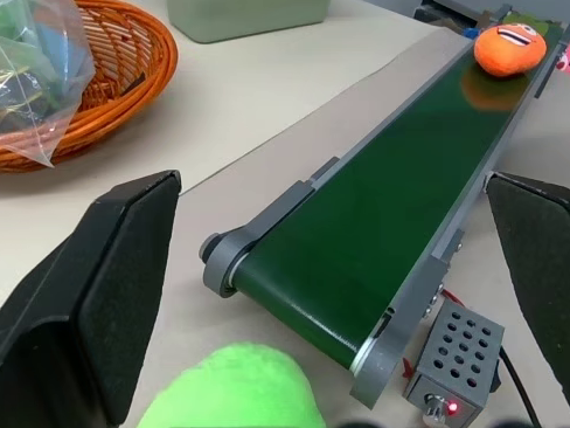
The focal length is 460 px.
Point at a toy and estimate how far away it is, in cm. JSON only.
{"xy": [509, 48], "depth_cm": 51.1}
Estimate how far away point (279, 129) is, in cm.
47.5
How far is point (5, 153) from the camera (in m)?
0.313
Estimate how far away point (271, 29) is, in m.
0.671
